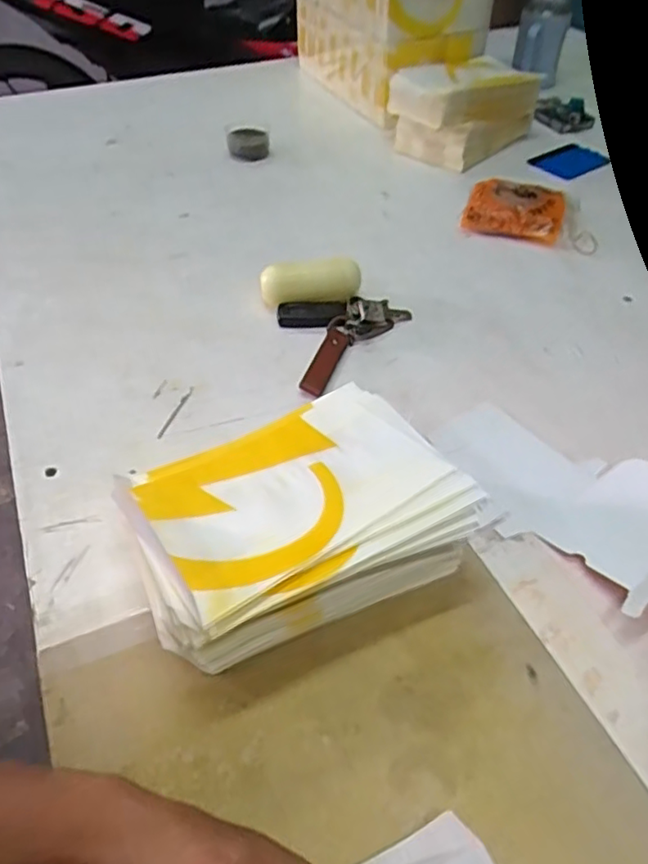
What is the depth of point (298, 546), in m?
0.363
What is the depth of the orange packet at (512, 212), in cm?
73.5
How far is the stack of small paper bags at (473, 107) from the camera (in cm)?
85.9
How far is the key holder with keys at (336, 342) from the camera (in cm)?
59.1
